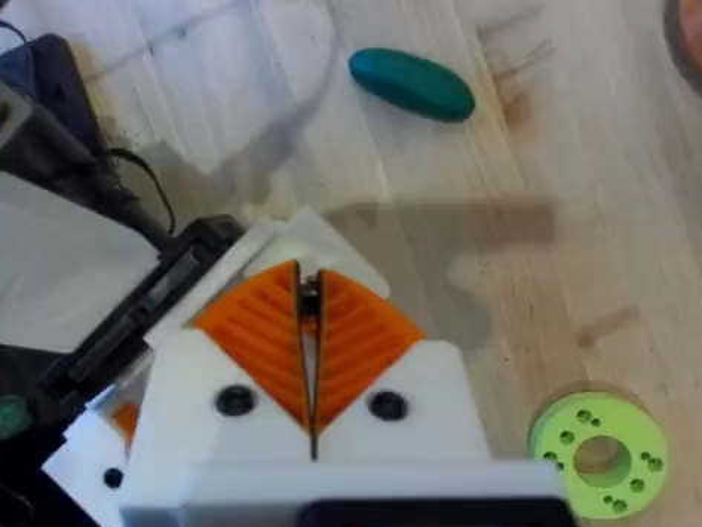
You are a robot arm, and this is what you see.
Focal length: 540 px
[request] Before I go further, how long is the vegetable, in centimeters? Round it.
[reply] 9 centimeters
